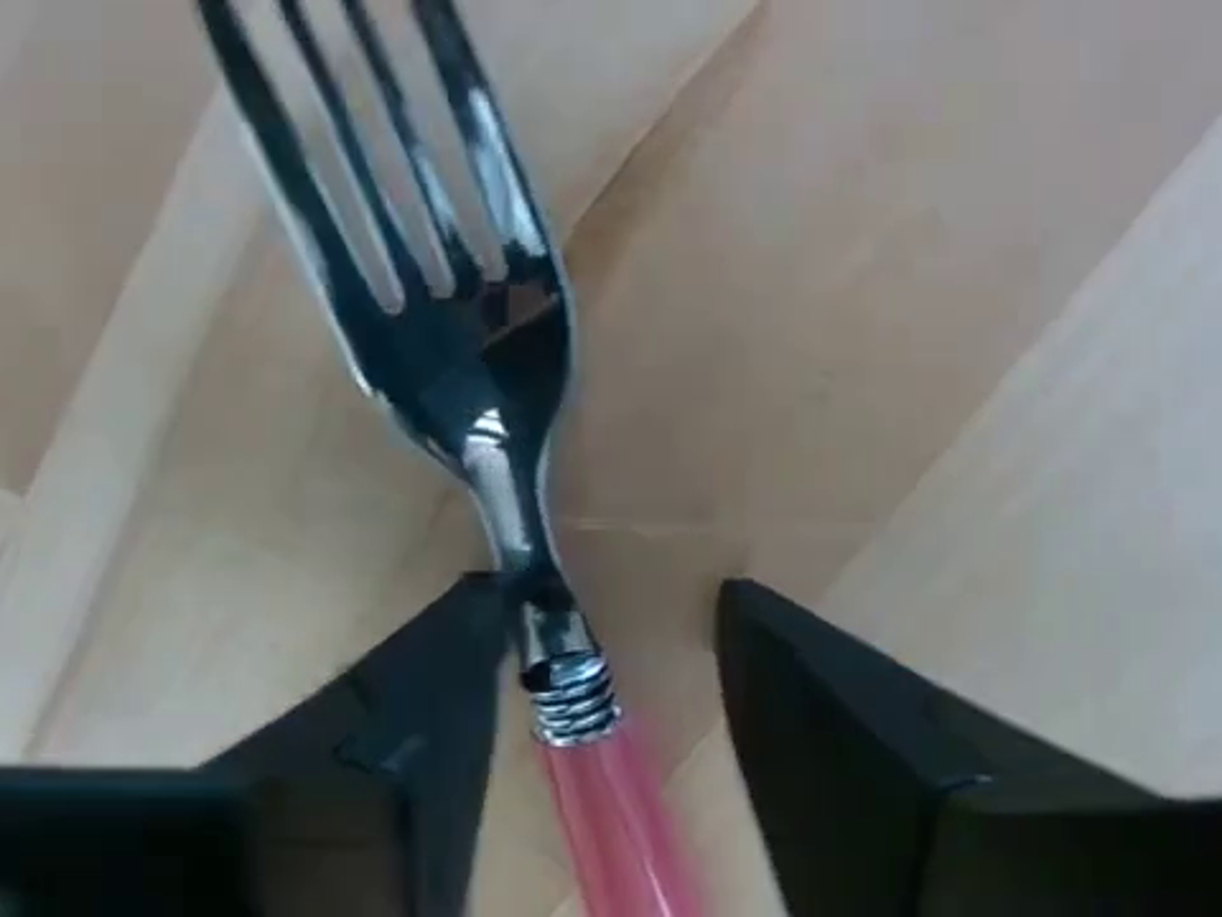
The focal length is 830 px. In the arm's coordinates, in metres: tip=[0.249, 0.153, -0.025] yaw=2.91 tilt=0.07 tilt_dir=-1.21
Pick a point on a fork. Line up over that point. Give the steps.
Fork: pixel (507, 383)
Going straight down, the gripper lands at: (593, 610)
Error right in the image: about -0.011 m
Error up in the image: about 0.032 m
Image right, in the arm's axes = (cos(yaw), sin(yaw)) = (cos(2.91), sin(2.91)) = (-0.973, 0.230)
Image up, in the arm's axes = (-sin(yaw), cos(yaw)) = (-0.230, -0.973)
Move = error right * image right + error up * image up = -0.011 * (-0.973, 0.230) + 0.032 * (-0.230, -0.973) = (0.003, -0.034) m
New position = tip + move = (0.249, 0.153) + (0.003, -0.034) = (0.252, 0.119) m
Length of the move = sqrt(0.003^2 + (-0.034)^2) = 0.034 m
Lined up to begin with (within 0.02 m)? 0.034 >= 0.02, so no
